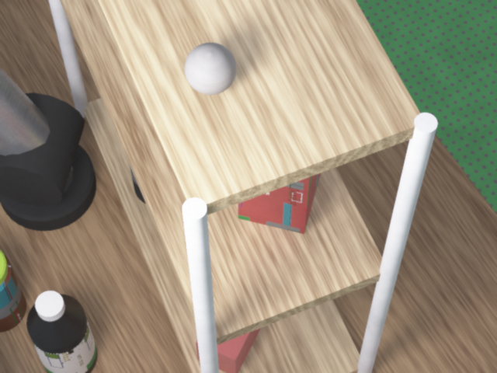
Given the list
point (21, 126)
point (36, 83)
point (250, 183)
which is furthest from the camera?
point (36, 83)

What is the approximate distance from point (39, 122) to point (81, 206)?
146 millimetres

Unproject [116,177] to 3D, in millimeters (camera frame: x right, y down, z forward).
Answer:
(-169, -11, 1499)

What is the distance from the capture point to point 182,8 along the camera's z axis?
947 millimetres

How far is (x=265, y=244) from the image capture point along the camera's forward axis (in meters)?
1.15

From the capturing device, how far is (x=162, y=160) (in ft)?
3.92

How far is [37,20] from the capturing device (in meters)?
1.64

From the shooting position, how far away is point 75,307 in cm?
129.8

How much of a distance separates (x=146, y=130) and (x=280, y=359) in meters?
0.34

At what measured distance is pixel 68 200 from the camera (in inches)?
57.63

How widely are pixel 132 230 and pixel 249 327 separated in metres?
0.40

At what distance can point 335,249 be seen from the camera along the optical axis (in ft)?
3.77

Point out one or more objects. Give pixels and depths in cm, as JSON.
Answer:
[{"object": "ball", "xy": [210, 68], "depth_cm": 87.6}]

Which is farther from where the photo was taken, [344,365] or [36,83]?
[36,83]

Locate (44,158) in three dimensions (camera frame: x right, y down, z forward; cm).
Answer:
(-23.8, -3.3, 137.4)

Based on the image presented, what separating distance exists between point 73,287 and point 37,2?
44.1cm

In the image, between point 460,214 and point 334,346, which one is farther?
point 460,214

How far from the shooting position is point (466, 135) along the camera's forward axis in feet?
7.69
